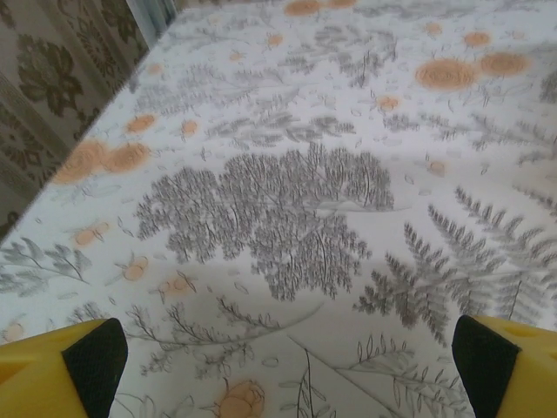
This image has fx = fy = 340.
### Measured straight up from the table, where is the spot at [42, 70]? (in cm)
2.4

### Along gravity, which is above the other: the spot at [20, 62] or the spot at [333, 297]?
spot at [20, 62]

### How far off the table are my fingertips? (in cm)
6.0

